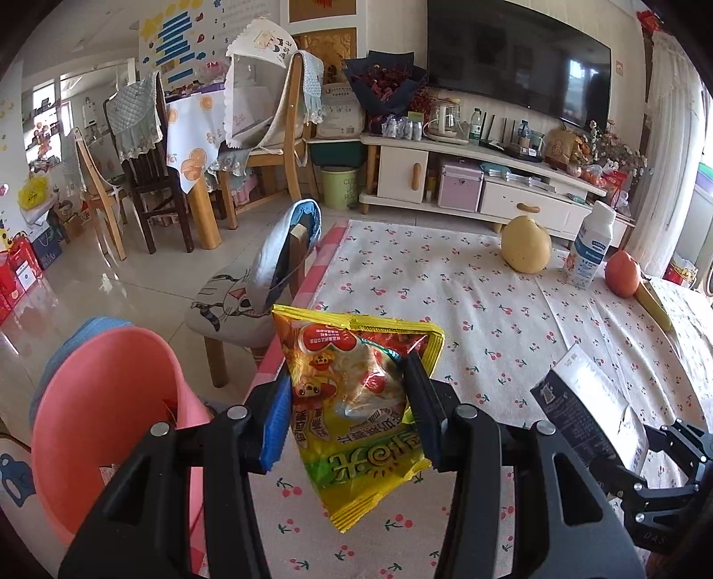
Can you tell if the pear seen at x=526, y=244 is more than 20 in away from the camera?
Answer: No.
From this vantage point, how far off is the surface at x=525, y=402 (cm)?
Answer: That's 19.4 cm.
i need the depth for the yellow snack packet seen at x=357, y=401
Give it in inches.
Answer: 3.9 in from the camera.
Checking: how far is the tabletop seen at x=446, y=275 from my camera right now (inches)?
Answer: 13.3 in, roughly.
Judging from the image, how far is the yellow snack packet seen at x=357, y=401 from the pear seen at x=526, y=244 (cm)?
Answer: Roughly 33.3 cm in a straight line.
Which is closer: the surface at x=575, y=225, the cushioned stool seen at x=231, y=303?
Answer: Going with the cushioned stool seen at x=231, y=303.
